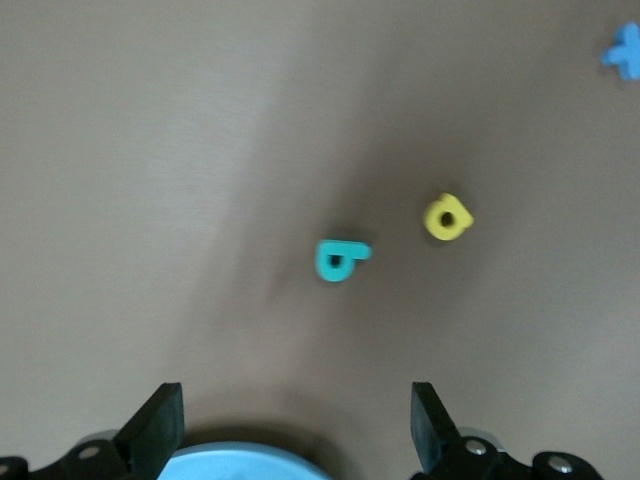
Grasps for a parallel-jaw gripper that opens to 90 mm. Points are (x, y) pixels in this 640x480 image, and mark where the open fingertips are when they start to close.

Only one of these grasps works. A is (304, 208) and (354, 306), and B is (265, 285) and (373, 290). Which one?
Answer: A

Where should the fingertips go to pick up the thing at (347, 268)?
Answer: [[303, 275], [383, 243]]

